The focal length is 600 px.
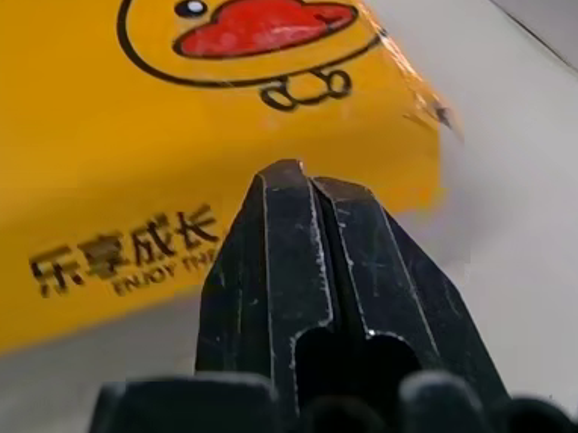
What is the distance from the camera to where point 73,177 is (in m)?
0.143

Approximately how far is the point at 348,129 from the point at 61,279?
85mm

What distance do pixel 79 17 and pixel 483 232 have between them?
0.508ft

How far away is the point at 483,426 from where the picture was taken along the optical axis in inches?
2.34

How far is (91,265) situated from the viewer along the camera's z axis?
15.0 cm

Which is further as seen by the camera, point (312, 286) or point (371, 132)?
point (371, 132)

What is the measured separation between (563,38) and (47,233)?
25.1 centimetres

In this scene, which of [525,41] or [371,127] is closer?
[371,127]

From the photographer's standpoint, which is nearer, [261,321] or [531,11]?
[261,321]

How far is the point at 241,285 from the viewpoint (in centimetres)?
7.0

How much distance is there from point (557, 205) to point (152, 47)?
0.156 m

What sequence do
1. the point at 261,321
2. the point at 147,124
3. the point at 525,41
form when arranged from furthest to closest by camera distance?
the point at 525,41
the point at 147,124
the point at 261,321

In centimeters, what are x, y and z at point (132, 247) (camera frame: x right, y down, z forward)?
(-4.0, 0.8, 15.3)

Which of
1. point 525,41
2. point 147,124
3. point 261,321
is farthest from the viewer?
point 525,41

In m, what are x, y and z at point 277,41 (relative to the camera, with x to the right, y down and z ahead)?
(-0.003, -0.054, 0.179)

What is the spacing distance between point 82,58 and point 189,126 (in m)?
0.044

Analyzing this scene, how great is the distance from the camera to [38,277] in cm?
14.6

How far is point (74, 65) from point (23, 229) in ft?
0.183

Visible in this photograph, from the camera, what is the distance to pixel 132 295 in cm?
16.1

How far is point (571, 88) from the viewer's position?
26.2cm

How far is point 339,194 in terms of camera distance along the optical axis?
3.37 inches

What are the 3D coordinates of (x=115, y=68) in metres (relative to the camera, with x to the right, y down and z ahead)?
(-0.050, -0.043, 0.168)

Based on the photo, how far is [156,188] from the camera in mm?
148
